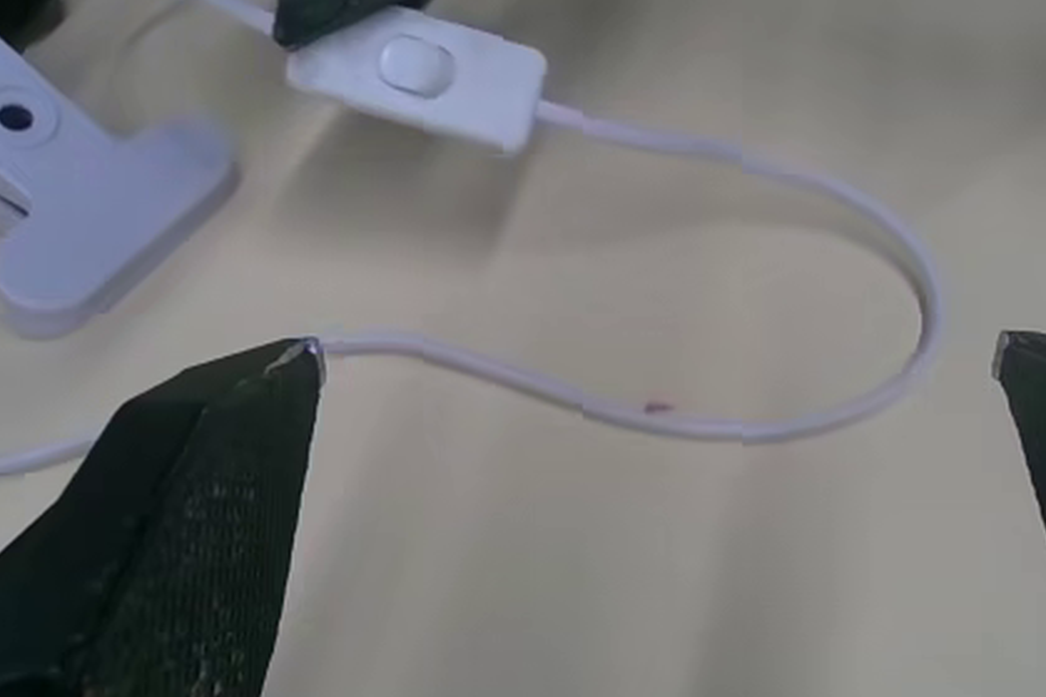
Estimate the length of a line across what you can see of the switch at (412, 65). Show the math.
Physical size ~ 1.6 cm
Edges: (382, 55), (451, 78)
Size in the image = sqrt((451 - 382)**2 + (78 - 55)**2) = 73 px
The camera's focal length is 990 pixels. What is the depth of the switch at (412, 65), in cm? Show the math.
Depth = focal length * physical size / size in the image = 990 * 1.6 / 73 = 21.7 cm
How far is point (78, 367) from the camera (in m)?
0.23
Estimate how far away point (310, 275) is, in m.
0.25
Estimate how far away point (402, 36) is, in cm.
21.6
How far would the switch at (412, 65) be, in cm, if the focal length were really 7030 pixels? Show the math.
Depth = focal length * physical size / size in the image = 7030 * 1.6 / 73 = 154.1 cm
